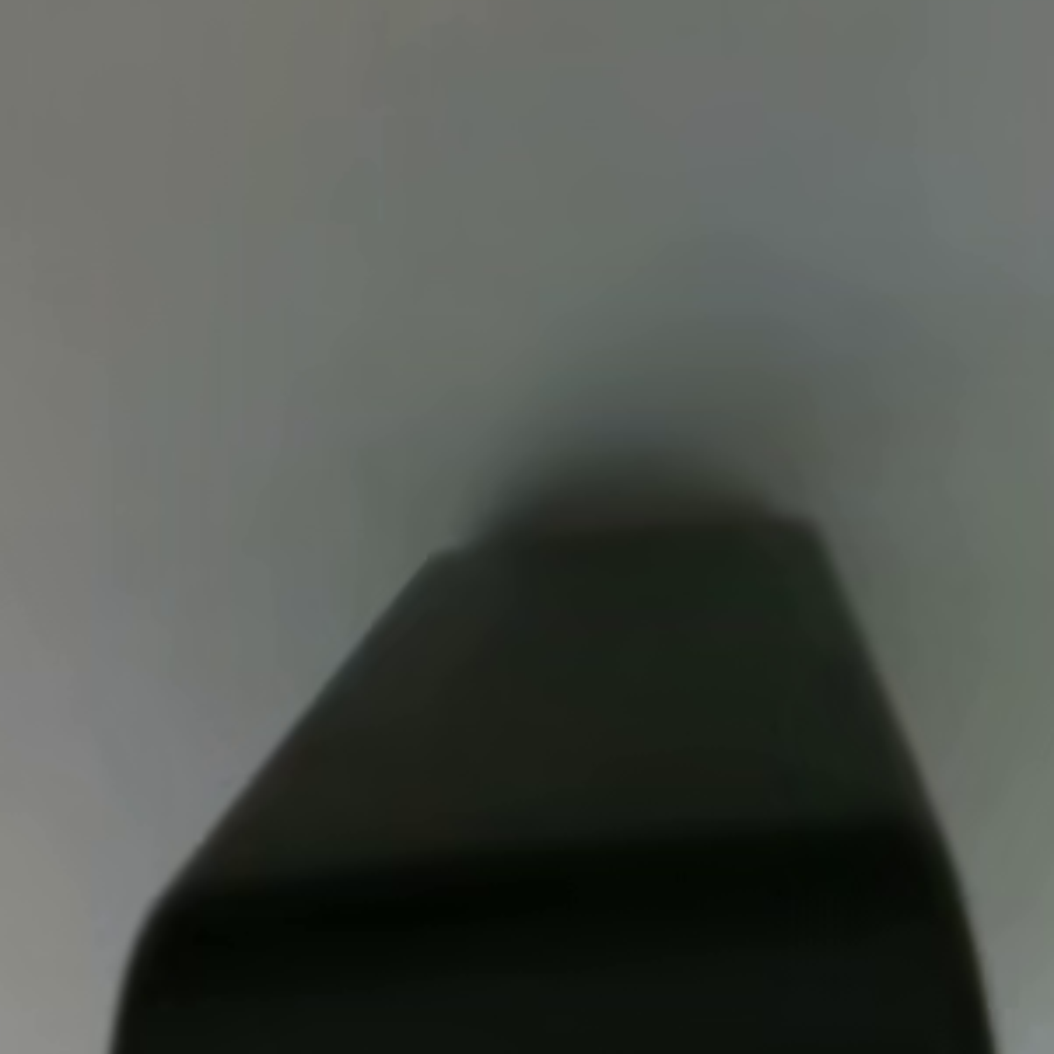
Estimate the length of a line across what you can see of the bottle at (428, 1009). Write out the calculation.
Physical size ≈ 3.4 cm
Edge pixels: (117, 1051), (967, 938)
Apparent size = √((967 - 117)² + (1051 - 938)²) = 857 px
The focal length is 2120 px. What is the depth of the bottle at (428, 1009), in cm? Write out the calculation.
Depth = focal length × physical size / apparent size = 2120 × 3.4 / 857 = 8.4 cm
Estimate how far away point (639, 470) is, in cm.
16.7
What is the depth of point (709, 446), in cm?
16.6
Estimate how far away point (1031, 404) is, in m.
0.166
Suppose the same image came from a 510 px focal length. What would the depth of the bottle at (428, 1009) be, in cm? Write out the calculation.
Depth = focal length × physical size / apparent size = 510 × 3.4 / 857 = 2.0 cm
